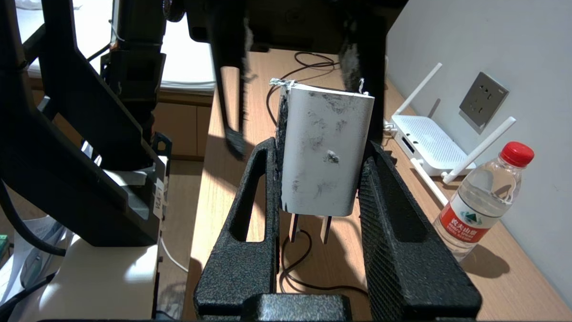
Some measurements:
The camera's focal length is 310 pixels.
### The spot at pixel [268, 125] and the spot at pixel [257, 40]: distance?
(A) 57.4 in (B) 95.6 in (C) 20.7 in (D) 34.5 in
C

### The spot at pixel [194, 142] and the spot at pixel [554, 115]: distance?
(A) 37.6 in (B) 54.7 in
B

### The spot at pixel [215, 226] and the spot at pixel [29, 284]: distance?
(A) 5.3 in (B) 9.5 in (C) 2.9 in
B

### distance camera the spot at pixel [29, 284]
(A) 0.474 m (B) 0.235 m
B

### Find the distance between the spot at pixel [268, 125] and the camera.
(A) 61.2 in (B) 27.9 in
B

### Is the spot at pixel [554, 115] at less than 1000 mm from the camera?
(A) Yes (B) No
A

